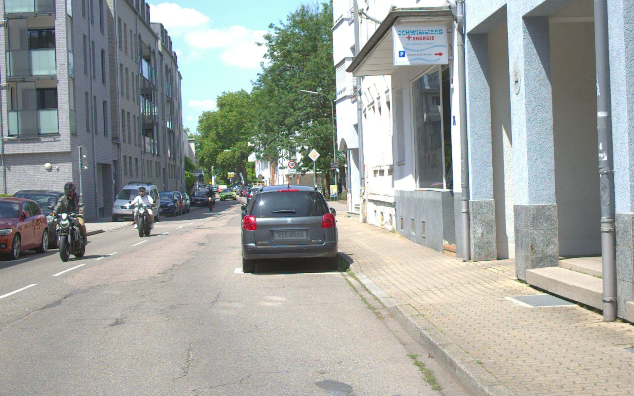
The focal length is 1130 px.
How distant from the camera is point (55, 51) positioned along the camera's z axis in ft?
171

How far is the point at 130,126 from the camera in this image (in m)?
68.9

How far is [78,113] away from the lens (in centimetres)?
5210

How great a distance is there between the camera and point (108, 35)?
202ft

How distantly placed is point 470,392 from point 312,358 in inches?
87.9

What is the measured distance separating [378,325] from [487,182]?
6.07 metres

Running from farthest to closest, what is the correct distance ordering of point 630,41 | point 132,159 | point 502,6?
1. point 132,159
2. point 502,6
3. point 630,41

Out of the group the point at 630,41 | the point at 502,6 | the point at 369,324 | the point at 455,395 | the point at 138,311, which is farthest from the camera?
the point at 502,6

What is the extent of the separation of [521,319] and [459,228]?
8.92m

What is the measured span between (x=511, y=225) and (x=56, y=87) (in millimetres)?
39479

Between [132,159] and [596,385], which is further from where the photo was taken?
[132,159]

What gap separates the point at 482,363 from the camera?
895 cm

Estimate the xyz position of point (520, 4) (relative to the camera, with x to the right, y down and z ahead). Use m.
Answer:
(2.66, -2.44, 14.64)

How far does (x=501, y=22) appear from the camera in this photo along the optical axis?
53.7 ft

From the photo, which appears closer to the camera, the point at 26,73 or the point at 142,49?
the point at 26,73

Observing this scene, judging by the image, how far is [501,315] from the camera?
1193 centimetres

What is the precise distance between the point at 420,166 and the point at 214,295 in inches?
373

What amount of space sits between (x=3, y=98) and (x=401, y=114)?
2845 cm

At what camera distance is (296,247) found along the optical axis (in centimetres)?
1912

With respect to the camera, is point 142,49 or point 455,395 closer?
point 455,395

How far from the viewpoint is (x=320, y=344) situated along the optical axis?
11.0 metres

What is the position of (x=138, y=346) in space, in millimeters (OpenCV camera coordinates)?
(-1701, 1470, 10934)

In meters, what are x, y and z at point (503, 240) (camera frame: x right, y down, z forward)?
(3.03, 0.74, 18.15)
